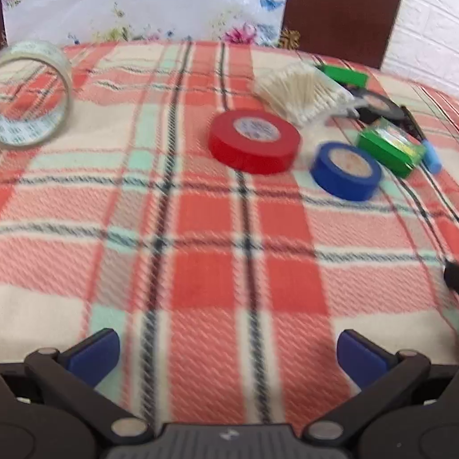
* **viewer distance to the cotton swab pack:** 29 cm
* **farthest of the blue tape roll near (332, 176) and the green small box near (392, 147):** the green small box
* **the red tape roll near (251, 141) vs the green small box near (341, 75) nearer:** the red tape roll
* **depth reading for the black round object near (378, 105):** 34 cm
